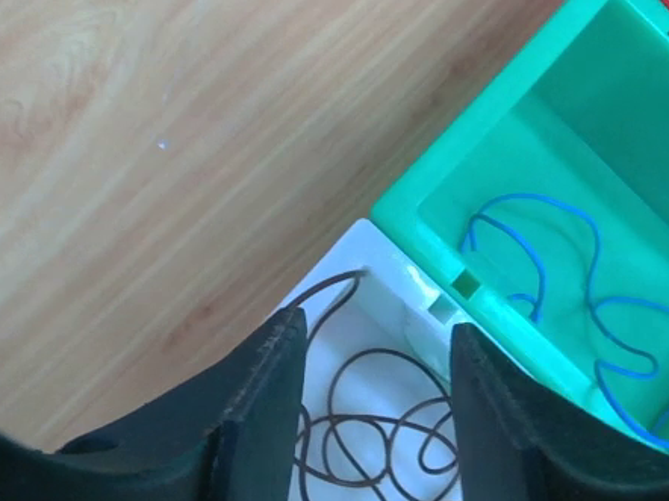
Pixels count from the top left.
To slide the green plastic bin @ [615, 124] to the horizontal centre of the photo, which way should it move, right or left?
Left
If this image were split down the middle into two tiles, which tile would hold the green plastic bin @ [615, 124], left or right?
Right
